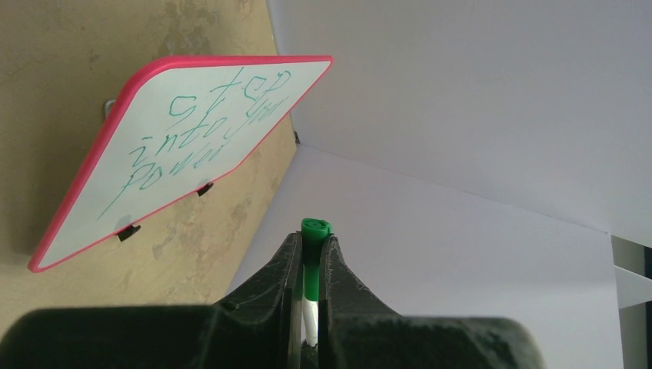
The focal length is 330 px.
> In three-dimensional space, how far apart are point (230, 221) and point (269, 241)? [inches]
7.7 inches.
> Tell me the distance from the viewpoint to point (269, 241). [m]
0.911 metres.
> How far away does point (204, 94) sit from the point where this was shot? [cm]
26.5 centimetres.
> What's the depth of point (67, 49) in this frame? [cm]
30.3 centimetres.
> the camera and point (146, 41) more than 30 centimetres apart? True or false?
True.
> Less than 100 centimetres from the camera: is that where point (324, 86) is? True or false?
True.
